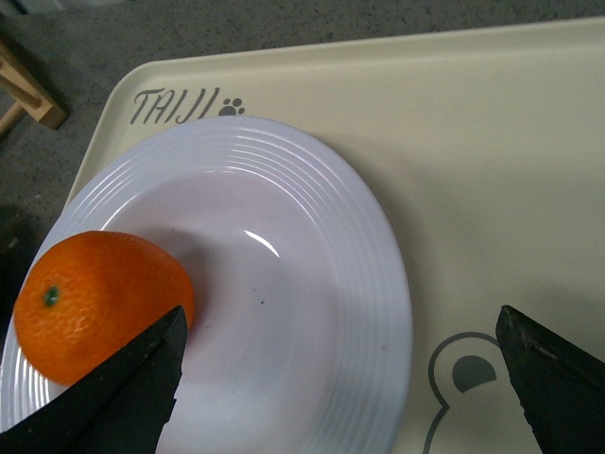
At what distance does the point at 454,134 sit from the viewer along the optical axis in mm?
179

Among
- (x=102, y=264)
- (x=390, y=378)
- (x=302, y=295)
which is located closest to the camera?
(x=390, y=378)

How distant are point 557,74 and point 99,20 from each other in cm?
38.5

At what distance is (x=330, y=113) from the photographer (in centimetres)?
21.1

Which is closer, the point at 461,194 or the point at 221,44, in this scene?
the point at 461,194

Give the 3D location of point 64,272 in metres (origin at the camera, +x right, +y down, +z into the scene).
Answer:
(-0.096, 0.017, 0.150)

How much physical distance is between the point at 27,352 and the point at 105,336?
0.03m

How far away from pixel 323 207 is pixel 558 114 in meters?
0.11

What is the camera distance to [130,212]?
22.0 centimetres

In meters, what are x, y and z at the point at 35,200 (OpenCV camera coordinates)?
(-0.213, -0.024, 0.297)

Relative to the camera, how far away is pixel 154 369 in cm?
8.3

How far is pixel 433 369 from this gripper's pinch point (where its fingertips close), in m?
0.07

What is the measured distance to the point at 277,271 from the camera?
0.18m

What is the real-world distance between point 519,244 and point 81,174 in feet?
0.90

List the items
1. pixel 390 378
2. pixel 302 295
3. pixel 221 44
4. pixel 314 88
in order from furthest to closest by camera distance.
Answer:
pixel 221 44 > pixel 314 88 > pixel 302 295 > pixel 390 378

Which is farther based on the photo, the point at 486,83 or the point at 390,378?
the point at 486,83

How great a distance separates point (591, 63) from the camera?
6.53 inches

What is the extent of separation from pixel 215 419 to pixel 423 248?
0.401 feet

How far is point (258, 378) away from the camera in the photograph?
0.560 ft

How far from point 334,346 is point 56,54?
1.317ft

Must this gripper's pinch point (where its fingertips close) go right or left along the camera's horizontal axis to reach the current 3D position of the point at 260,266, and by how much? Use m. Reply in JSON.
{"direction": "left", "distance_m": 0.029}

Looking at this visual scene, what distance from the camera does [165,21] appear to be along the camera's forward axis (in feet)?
1.02

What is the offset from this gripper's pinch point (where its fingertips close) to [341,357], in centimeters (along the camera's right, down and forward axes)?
(0.7, 2.5, 4.3)

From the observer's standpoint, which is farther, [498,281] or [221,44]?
[221,44]

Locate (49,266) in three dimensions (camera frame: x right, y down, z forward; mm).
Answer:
(-105, 14, 155)

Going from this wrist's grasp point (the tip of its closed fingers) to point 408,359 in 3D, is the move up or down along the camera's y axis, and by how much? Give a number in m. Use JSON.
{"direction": "down", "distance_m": 0.022}

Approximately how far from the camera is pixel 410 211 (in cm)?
17.2
